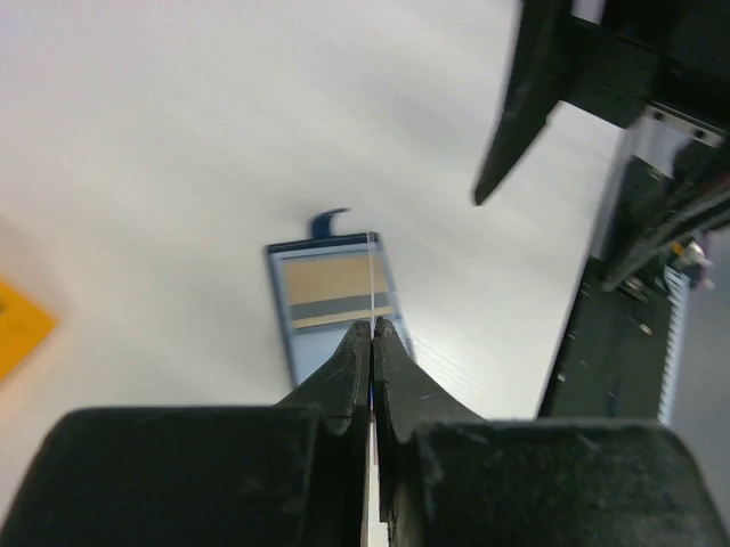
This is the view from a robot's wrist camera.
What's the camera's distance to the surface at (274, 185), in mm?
395 millimeters
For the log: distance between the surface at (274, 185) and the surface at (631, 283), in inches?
15.5 inches
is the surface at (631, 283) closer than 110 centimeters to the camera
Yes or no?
Yes
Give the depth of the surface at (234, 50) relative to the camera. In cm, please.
43.2 centimeters
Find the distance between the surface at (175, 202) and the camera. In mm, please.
361 millimeters
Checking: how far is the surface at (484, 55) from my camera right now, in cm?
55.0 centimeters
